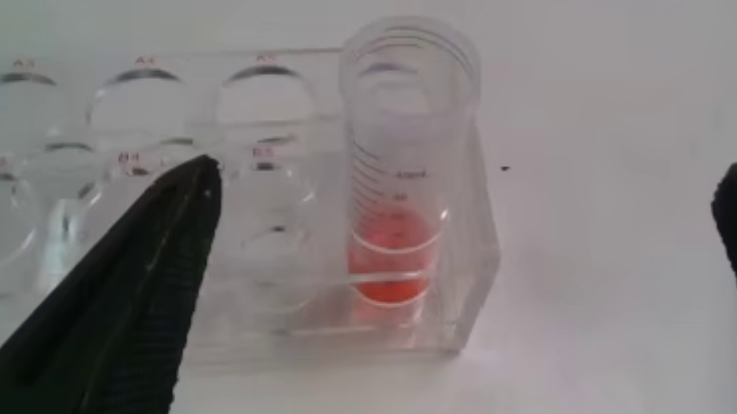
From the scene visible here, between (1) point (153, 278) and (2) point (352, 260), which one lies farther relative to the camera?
(2) point (352, 260)

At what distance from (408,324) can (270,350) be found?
50 millimetres

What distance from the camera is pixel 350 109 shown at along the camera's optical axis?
141 millimetres

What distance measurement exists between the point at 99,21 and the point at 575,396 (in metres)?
0.264

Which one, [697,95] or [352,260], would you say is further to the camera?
[697,95]

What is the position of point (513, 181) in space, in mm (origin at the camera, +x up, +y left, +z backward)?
(10, -61, -268)

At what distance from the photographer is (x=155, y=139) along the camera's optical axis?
194 mm

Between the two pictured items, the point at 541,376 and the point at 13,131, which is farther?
the point at 541,376

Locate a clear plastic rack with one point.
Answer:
[39, 228]

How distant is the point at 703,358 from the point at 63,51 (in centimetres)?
29.7

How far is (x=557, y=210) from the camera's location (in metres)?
0.261

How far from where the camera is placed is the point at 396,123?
0.138 metres

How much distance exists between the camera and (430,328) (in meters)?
0.233

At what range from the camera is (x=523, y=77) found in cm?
29.6

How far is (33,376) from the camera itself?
78 mm

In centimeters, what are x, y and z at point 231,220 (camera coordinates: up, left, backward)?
(-0.4, 3.9, -19.2)

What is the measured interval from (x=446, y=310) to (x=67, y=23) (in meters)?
0.221

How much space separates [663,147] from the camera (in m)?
0.278
